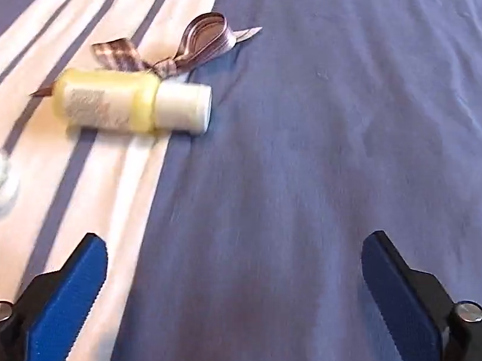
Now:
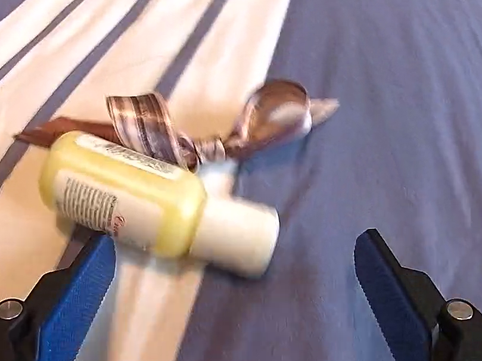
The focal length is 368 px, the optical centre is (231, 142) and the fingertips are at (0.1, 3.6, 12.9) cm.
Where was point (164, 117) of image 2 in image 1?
[131, 50]
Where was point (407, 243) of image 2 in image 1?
[321, 107]
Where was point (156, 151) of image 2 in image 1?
[127, 66]
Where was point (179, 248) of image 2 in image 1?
[147, 121]
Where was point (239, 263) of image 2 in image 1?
[186, 119]
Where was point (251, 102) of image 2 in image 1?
[189, 31]
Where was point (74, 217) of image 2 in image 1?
[79, 117]
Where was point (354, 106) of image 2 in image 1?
[277, 30]
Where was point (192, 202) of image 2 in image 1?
[151, 87]
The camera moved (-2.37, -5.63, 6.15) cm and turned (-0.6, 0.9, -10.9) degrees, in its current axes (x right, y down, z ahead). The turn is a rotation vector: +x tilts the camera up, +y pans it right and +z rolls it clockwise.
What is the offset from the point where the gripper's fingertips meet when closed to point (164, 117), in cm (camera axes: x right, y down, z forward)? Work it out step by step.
Match in image 1: (131, 50)
Lens distortion: too large to triangulate
Depth: about 13.3 cm
Right of the camera = (x - centre x) * depth / focal length = (164 - 231) * 13.3 / 368 = -2.4 cm
Down from the camera = (y - centre y) * depth / focal length = (117 - 142) * 13.3 / 368 = -0.9 cm
From the fingertips = (right, down, depth) - fingertips = (-2.4, -0.9, 13.3) - (0.1, 3.6, 12.9) = (-2.5, -4.5, 0.4) cm
Is that point where the fingertips would close? no
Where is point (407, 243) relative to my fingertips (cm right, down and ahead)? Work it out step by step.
Match in image 1: (321, 107)
Lens distortion: too large to triangulate
Depth: about 14.0 cm
Right of the camera: about 7.5 cm
Down from the camera: about 4.3 cm
From the fingertips = (right, down, depth) - fingertips = (7.5, 4.3, 14.0) - (0.1, 3.6, 12.9) = (7.4, 0.7, 1.1) cm
Is that point where the fingertips would close? no
